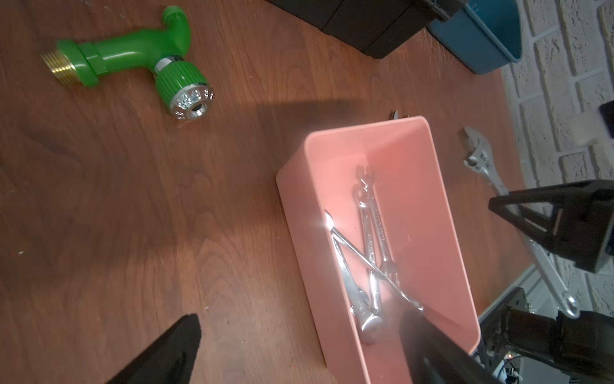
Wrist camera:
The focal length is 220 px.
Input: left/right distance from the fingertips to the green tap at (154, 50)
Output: 11.5 centimetres to the left
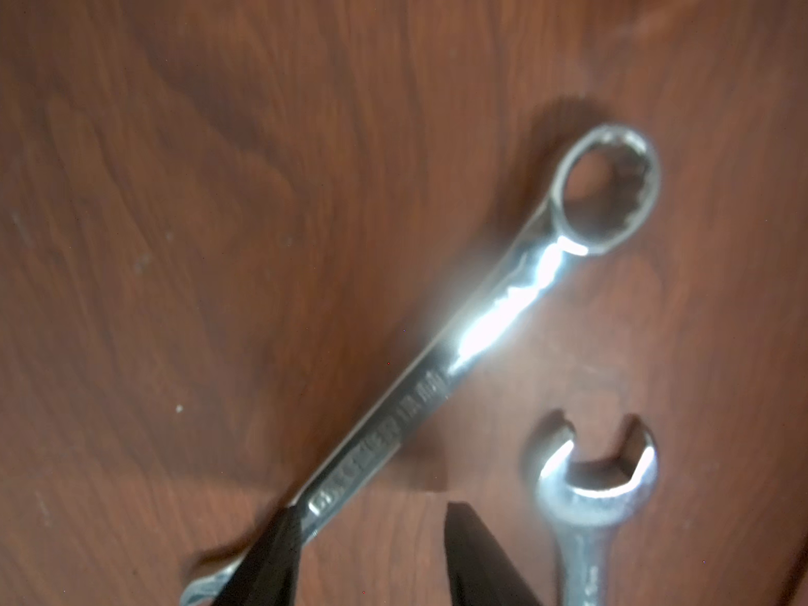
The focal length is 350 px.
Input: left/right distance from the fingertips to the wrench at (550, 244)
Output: 3.7 centimetres to the right
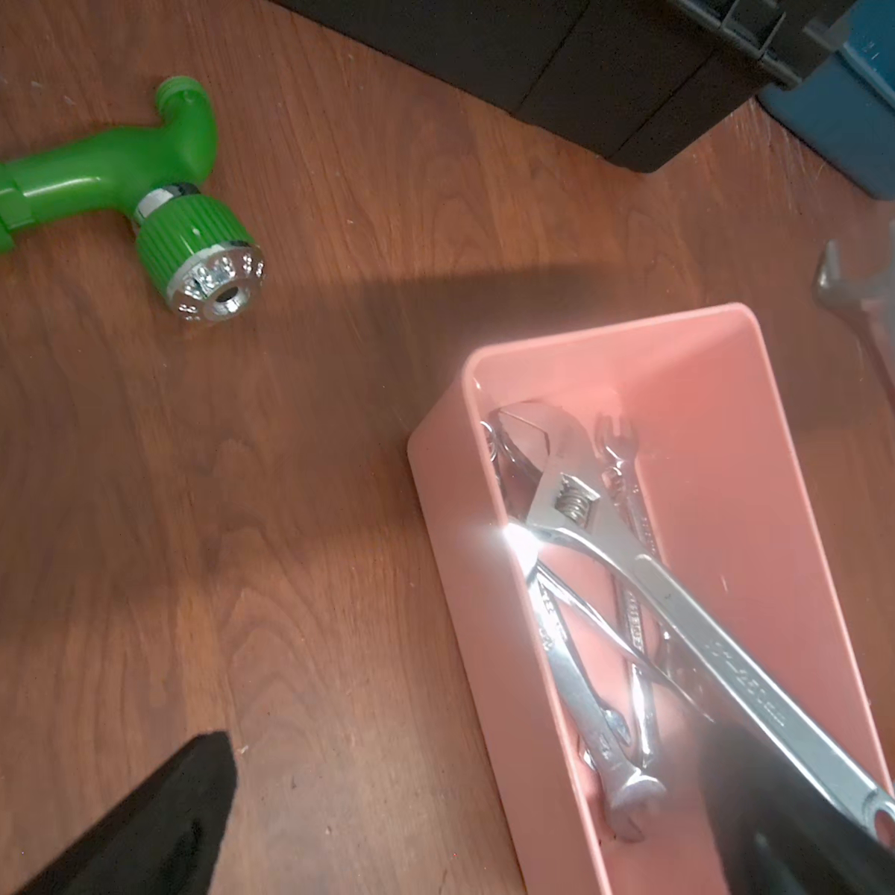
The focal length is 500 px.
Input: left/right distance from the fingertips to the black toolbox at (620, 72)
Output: 7.4 centimetres to the right
